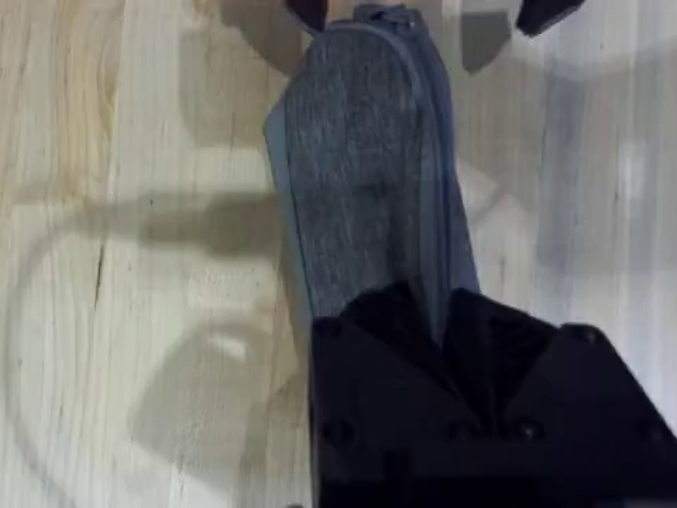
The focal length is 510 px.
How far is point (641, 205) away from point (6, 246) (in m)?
0.337

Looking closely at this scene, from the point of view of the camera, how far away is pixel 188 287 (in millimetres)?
256

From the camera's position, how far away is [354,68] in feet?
0.720

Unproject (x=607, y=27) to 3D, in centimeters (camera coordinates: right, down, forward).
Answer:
(15.0, -12.7, 30.1)

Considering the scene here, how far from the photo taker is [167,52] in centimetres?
26.2

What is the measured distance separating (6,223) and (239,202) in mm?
116

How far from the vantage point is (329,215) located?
223 millimetres

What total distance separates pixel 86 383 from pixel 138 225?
83 mm

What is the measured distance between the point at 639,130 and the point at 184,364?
0.279 m

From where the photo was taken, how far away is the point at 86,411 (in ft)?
0.805

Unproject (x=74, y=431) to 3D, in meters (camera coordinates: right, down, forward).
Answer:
(-0.131, 0.087, 0.244)

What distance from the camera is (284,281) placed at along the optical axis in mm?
264

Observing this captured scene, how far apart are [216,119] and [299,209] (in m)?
0.074

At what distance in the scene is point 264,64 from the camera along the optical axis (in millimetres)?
269

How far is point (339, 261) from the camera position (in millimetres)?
221

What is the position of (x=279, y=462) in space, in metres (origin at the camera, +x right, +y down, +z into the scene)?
(-0.030, 0.106, 0.258)

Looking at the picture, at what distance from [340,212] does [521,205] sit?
119mm

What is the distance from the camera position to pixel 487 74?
0.288m
